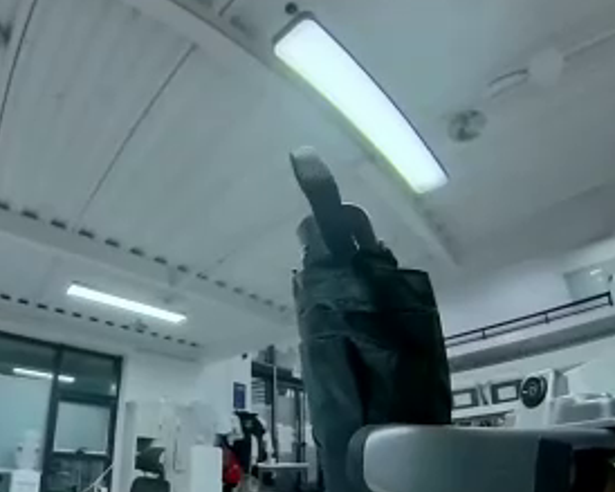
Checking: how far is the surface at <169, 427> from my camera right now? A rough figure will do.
379 centimetres
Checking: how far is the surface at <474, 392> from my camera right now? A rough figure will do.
238 centimetres
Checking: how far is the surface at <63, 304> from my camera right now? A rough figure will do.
341 centimetres
